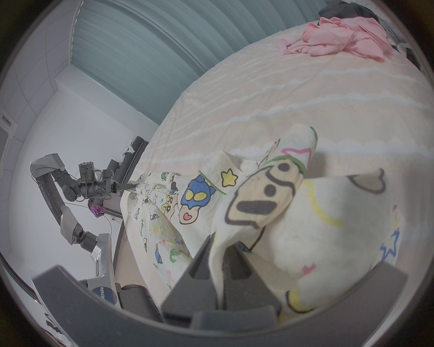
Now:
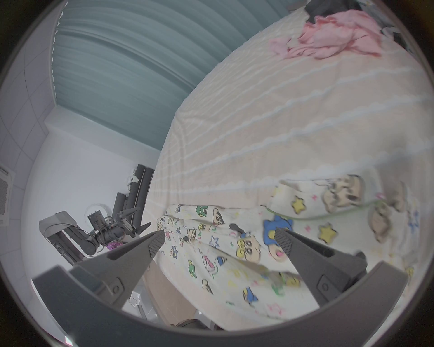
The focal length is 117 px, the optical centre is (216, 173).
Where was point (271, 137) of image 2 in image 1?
[236, 117]
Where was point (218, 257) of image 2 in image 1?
[154, 214]
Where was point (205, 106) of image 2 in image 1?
[205, 89]
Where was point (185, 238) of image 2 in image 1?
[146, 200]
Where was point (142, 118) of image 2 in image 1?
[150, 92]
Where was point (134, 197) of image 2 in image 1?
[126, 167]
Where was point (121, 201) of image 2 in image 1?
[112, 168]
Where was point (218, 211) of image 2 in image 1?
[173, 175]
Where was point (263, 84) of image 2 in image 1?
[255, 73]
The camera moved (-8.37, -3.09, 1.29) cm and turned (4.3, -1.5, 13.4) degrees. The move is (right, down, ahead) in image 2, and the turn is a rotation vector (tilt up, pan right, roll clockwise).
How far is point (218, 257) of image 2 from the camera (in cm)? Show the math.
In image 1: (154, 214)
Lens distortion: too large to triangulate
Estimated depth ≈ 16.5 cm
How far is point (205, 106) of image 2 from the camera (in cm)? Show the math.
In image 1: (205, 89)
Lens distortion: too large to triangulate
Estimated depth ≈ 55.0 cm
